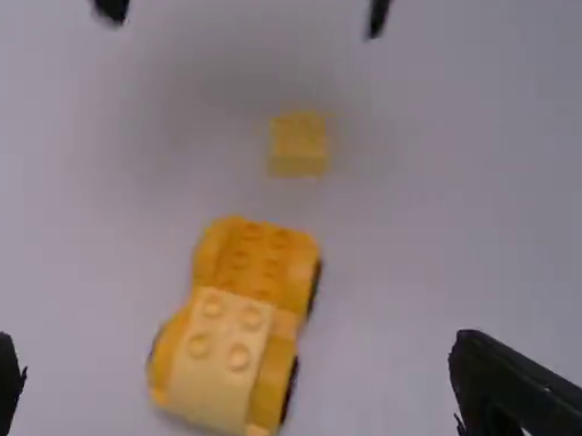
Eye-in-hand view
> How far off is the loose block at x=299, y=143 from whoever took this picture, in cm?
Close to 26 cm.
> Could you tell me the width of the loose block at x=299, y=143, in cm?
Best guess: 3 cm.
